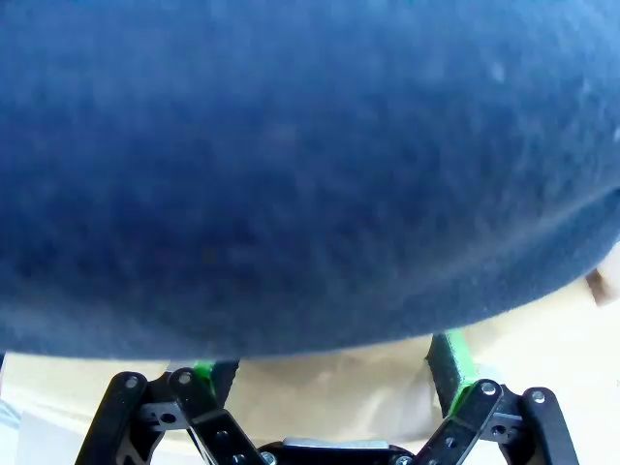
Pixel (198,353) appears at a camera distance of 4 in.
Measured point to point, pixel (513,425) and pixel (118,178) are 5 in apart.
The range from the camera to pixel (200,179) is 3 in.
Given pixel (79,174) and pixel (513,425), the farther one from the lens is pixel (513,425).
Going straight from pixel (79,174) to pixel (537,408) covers 5 in.
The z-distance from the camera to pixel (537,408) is 3 in.
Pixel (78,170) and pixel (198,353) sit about 2 in from each other.
